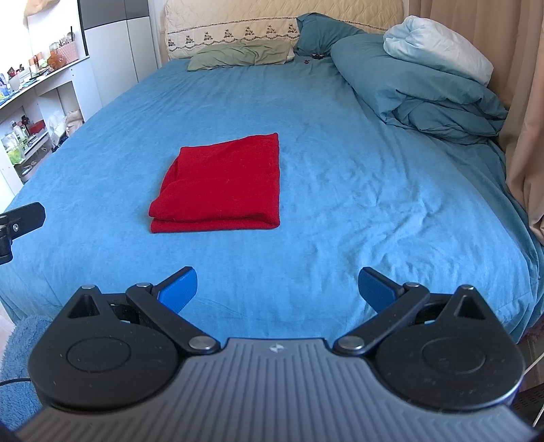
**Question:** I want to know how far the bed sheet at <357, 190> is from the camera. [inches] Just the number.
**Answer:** 19.1

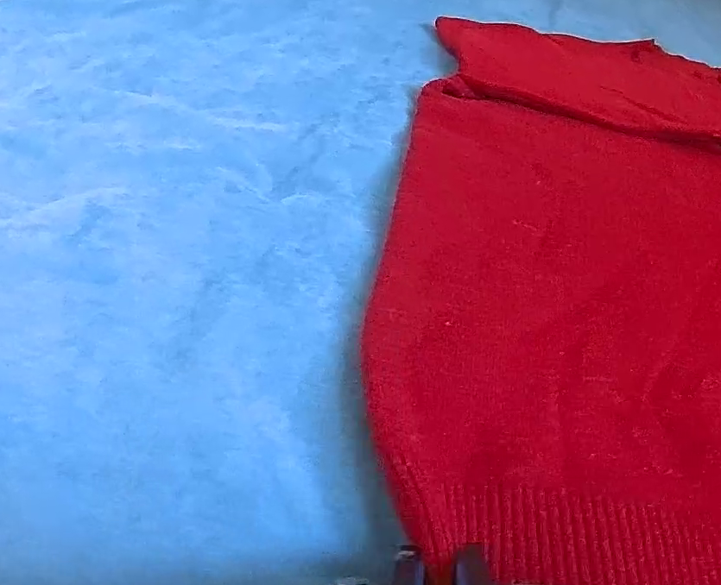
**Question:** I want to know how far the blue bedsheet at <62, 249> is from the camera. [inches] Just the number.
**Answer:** 9.5

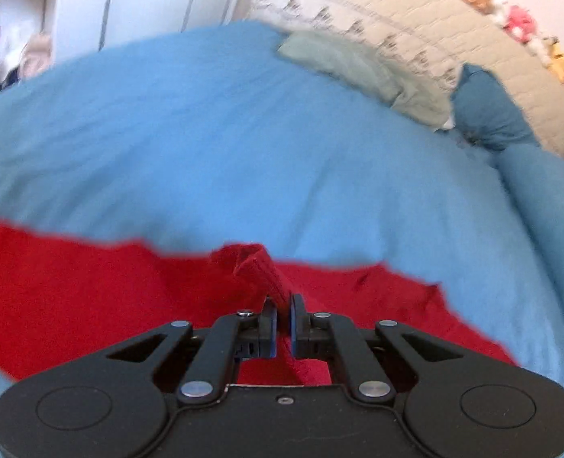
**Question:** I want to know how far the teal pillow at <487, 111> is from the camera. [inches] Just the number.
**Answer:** 36.4

